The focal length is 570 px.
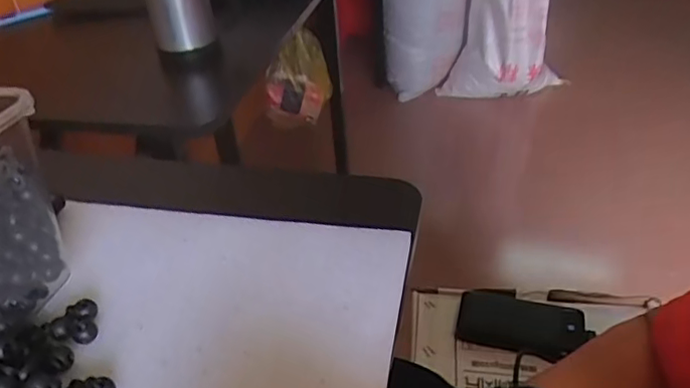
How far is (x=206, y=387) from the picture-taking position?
1.128 feet

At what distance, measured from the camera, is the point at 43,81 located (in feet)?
2.987

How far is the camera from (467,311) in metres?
0.749

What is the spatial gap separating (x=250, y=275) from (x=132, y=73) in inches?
21.31

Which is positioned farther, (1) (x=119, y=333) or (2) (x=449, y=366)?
(2) (x=449, y=366)

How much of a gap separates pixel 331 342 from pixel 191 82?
504 millimetres

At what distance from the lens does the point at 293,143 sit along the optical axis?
4.545 ft

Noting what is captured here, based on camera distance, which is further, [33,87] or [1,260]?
[33,87]

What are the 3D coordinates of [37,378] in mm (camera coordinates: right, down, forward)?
(-180, 108, 333)

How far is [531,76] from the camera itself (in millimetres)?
2369

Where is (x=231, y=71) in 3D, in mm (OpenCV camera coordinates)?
(-164, -177, 823)

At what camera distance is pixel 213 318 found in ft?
1.263

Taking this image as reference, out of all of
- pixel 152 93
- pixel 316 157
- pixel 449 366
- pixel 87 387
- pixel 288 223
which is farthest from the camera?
pixel 316 157

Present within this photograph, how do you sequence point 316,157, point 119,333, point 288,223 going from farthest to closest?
point 316,157
point 288,223
point 119,333

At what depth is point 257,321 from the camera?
14.96 inches

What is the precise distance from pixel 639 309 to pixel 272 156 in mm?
919

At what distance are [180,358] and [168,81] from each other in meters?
0.487

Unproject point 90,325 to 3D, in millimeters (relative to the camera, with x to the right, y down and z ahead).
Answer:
(-169, 87, 377)

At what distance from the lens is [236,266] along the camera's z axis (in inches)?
16.40

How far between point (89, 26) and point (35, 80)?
12.4 cm

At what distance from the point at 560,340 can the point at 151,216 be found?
51.7cm

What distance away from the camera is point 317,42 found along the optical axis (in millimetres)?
1188

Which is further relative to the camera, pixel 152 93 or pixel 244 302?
pixel 152 93
